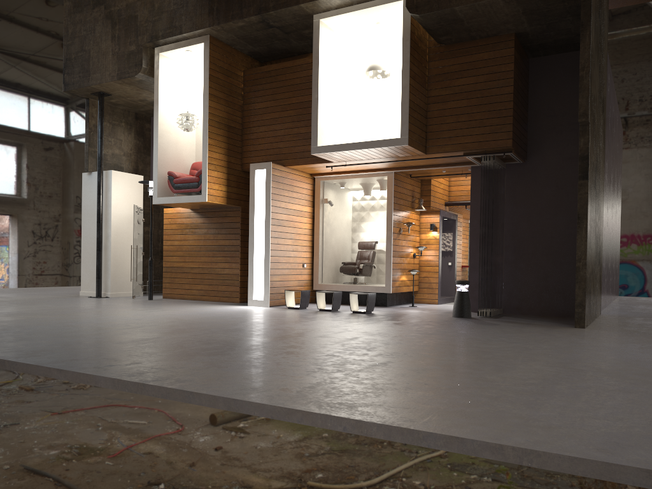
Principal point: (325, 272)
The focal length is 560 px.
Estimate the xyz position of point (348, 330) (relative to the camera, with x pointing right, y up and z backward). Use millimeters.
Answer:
(323, -821, -8061)

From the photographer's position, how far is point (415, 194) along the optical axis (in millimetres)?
13645

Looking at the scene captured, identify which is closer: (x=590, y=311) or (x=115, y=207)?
(x=590, y=311)

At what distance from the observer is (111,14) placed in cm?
1303

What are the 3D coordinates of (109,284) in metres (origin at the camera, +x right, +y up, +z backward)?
(-5.47, -0.31, -14.24)

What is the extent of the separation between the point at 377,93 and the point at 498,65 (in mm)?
2821

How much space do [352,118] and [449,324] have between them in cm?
531

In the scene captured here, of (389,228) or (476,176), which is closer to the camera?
(476,176)

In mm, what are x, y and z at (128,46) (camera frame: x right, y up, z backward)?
(-4475, 5113, -12765)

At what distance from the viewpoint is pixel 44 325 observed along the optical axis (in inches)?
313

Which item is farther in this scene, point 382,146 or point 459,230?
point 459,230

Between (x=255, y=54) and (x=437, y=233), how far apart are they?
6.01 m

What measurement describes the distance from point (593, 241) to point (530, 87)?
11.3ft

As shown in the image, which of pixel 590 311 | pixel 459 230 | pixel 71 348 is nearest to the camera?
pixel 71 348

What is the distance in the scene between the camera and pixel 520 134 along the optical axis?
34.7 ft

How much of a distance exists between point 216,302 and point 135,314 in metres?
3.39

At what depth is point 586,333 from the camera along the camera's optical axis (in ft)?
26.6

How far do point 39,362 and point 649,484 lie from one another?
4785 mm

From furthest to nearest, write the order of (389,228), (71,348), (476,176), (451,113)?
(389,228)
(476,176)
(451,113)
(71,348)

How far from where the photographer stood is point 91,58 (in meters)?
13.4

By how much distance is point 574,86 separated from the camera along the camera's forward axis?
10.8 meters

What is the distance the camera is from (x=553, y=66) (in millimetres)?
10929

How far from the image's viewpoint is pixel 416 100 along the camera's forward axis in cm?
1026
